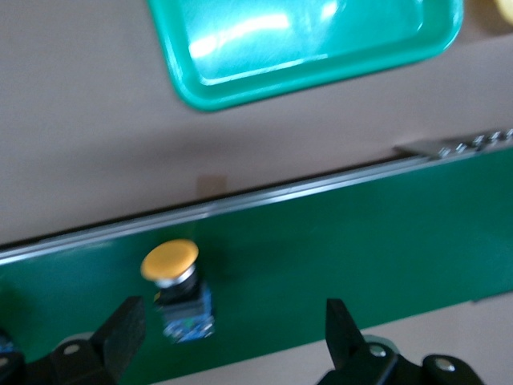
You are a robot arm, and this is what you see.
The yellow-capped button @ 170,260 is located 87 mm from the end effector's fingertips.
